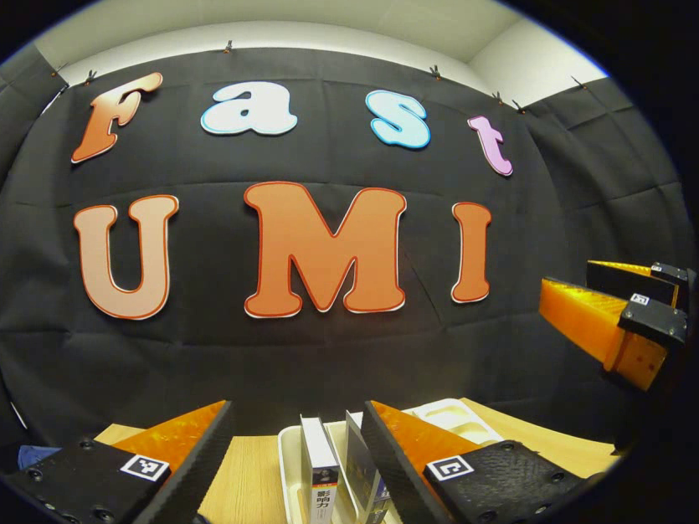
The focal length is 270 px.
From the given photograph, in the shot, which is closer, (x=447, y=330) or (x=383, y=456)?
(x=383, y=456)

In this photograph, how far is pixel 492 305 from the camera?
0.72 m

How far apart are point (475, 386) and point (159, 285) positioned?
3.135 ft

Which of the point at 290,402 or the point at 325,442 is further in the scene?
the point at 290,402

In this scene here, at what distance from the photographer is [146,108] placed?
1.511 feet

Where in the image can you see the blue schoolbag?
(33,455)

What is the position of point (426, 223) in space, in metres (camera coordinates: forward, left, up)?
(0.659, -0.199, 0.113)

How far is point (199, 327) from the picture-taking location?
1.627 feet

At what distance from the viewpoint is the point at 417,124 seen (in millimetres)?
682

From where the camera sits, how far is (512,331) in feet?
2.46

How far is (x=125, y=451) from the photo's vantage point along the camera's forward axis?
4.3 cm

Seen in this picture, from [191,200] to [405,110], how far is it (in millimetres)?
664

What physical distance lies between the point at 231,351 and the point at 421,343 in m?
0.47

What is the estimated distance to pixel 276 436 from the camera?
54.7 centimetres

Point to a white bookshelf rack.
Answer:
(287, 475)

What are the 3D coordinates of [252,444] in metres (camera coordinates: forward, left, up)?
(0.496, 0.220, -0.528)

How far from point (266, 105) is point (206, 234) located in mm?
407

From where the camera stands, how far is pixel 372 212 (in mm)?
603

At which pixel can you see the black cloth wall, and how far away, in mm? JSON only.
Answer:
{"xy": [280, 350], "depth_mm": 549}

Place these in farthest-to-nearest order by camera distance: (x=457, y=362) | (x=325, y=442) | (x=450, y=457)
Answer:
1. (x=457, y=362)
2. (x=325, y=442)
3. (x=450, y=457)

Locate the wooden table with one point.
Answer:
[251,492]
